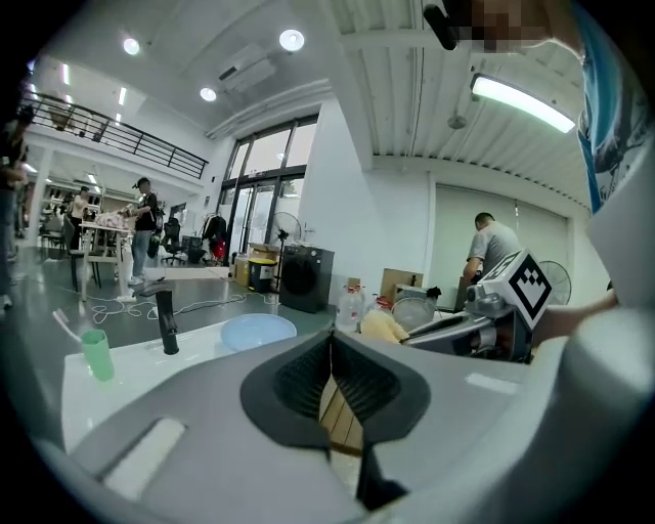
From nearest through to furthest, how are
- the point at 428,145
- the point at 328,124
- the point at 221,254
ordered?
the point at 428,145 < the point at 328,124 < the point at 221,254

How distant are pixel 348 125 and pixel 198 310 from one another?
2.707 meters

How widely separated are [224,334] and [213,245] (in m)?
4.202

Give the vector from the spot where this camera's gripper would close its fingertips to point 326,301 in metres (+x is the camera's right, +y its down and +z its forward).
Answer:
(-0.036, 0.590, 2.193)

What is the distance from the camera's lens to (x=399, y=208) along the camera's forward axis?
2.284 metres

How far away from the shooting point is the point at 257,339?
1.512 feet

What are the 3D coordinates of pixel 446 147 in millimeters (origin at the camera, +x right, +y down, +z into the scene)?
(1726, -1636, 1638)

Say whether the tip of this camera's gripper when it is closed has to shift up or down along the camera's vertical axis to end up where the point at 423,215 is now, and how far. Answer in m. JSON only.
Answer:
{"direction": "up", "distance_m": 0.741}

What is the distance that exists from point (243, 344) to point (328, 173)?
119.79 inches

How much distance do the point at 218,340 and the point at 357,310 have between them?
159.4 cm

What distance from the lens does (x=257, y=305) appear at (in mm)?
1860

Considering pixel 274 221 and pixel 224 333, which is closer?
pixel 224 333

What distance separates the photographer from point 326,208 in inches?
106.97

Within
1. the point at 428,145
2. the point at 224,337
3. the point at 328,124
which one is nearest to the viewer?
the point at 224,337

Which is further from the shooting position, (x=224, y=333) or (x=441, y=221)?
(x=441, y=221)

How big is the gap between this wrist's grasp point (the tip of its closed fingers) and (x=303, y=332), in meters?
1.524

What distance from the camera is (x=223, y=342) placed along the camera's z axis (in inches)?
13.87

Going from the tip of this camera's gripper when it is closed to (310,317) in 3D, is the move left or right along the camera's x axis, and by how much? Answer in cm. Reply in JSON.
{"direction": "left", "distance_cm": 23.2}

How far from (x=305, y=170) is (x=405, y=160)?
2.089 metres

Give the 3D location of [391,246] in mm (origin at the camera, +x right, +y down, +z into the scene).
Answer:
(980, -206, 2315)

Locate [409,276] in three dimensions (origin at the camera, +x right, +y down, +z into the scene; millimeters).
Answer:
(1208, 263, 2143)

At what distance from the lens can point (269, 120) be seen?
3495 millimetres

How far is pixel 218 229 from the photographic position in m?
3.566

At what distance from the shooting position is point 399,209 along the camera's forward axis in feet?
7.492

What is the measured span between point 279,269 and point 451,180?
11.355ft

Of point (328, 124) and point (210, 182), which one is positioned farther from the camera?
point (210, 182)

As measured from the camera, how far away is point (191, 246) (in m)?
3.729
